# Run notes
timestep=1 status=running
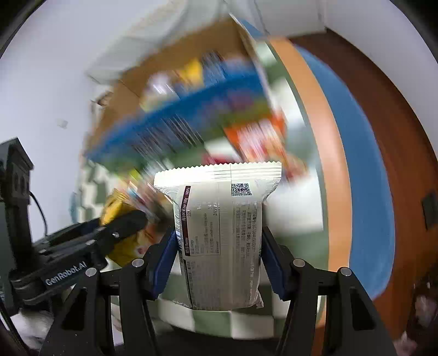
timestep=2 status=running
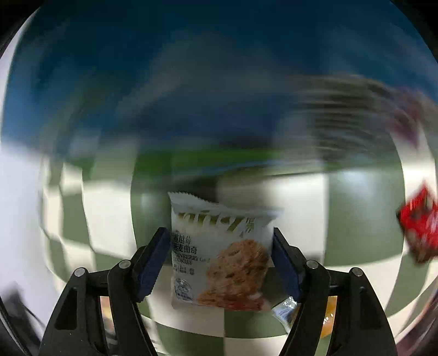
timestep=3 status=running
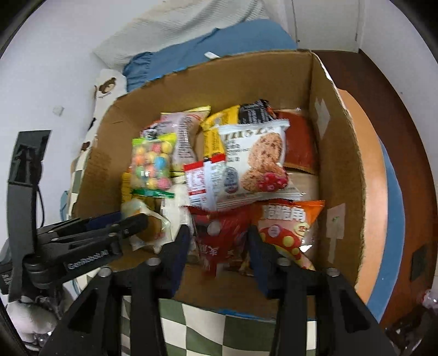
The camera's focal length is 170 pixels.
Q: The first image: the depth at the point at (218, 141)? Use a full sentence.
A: The point at (218, 141) has a depth from the camera of 0.285 m.
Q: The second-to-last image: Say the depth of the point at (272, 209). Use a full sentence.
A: The distance between the lens and the point at (272, 209) is 0.088 m.
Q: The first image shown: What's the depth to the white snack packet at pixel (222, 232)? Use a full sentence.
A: The estimated depth of the white snack packet at pixel (222, 232) from the camera is 0.091 m.
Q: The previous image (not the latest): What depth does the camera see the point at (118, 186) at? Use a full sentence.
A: The range from the camera to the point at (118, 186) is 0.120 m.
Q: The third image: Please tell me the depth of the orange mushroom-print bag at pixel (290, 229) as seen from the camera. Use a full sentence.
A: The distance from the camera to the orange mushroom-print bag at pixel (290, 229) comes out to 0.139 m.
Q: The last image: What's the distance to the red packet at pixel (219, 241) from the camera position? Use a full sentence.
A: Along the camera's viewing axis, the red packet at pixel (219, 241) is 0.156 m out.
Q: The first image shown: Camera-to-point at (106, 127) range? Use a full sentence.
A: The point at (106, 127) is at a depth of 0.317 m.
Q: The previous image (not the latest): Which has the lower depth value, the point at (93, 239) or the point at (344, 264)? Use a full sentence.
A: Looking at the point at (93, 239) and the point at (344, 264), what sits nearer the lens is the point at (344, 264).
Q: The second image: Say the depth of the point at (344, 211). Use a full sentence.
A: Measured from the camera, the point at (344, 211) is 0.072 m away.
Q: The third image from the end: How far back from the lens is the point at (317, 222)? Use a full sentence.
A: Measured from the camera, the point at (317, 222) is 0.221 m away.
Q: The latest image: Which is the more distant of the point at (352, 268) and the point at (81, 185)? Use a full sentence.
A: Between the point at (352, 268) and the point at (81, 185), the greater distance from the camera belongs to the point at (81, 185).
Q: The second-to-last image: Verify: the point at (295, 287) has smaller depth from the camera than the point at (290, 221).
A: Yes.
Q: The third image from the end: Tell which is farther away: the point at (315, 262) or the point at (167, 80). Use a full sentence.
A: Out of the point at (315, 262) and the point at (167, 80), the one further from the camera is the point at (167, 80).
